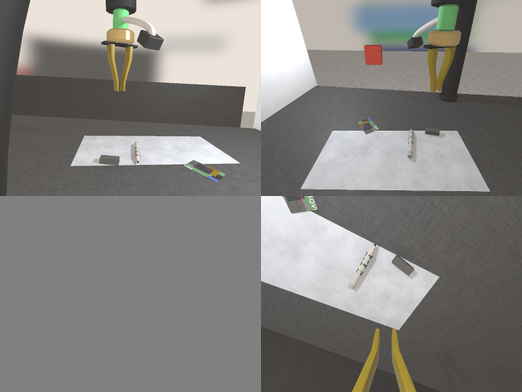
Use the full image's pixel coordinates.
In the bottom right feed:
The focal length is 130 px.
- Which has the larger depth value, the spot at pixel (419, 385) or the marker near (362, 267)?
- the spot at pixel (419, 385)
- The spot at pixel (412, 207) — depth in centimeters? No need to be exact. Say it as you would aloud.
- twenty-four centimetres
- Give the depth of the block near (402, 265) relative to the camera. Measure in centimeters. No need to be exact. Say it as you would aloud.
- twenty-eight centimetres
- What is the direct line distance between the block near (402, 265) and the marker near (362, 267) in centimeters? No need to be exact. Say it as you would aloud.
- nine centimetres
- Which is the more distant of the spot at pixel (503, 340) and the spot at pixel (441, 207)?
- the spot at pixel (503, 340)
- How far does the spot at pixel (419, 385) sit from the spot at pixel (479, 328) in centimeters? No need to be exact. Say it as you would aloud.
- fifty-nine centimetres
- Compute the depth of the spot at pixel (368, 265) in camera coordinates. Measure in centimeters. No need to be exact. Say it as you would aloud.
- thirty centimetres
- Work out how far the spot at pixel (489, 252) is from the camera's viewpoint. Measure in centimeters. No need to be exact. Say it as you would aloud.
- twenty-eight centimetres
